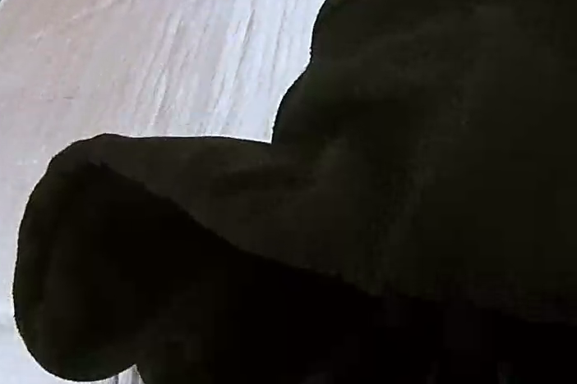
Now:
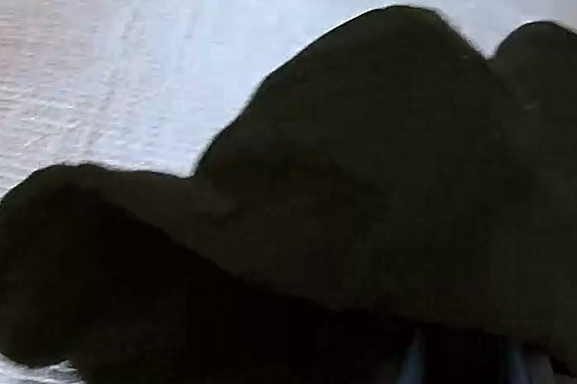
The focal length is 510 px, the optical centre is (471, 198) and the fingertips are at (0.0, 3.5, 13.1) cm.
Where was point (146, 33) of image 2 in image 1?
[196, 49]
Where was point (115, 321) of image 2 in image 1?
[173, 321]
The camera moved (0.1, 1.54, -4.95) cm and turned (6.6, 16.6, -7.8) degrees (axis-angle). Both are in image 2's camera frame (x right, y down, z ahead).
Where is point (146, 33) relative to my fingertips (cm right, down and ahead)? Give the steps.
In image 1: (196, 49)
Lens distortion: too large to triangulate
Depth ≈ 20.1 cm
Right of the camera ≈ -15.8 cm
Down from the camera ≈ -8.0 cm
Offset = (right, down, depth) - fingertips = (-15.8, -8.0, 20.1) - (0.0, 3.5, 13.1) = (-15.8, -11.5, 7.0) cm
Between the fingers? no
